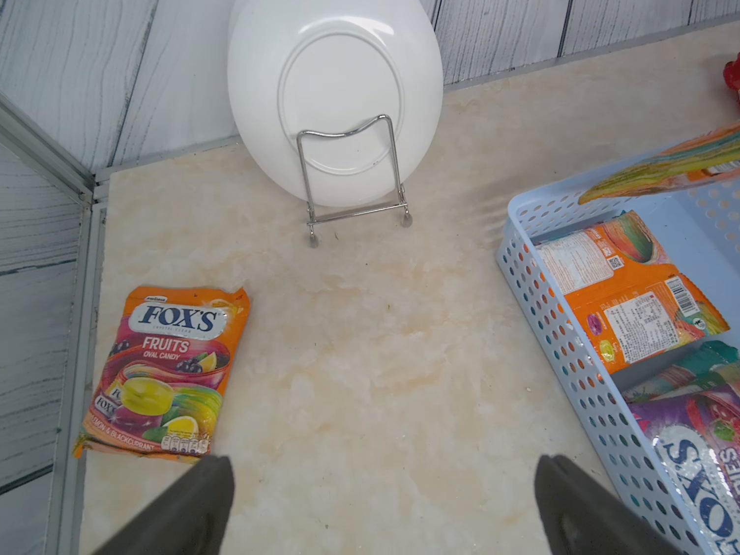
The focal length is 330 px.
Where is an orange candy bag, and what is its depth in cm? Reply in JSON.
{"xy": [153, 410], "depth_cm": 29.8}
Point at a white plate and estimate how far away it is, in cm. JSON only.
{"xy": [334, 54], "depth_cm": 26.9}
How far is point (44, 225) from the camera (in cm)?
40.1
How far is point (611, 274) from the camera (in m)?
0.315
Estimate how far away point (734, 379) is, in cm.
28.0
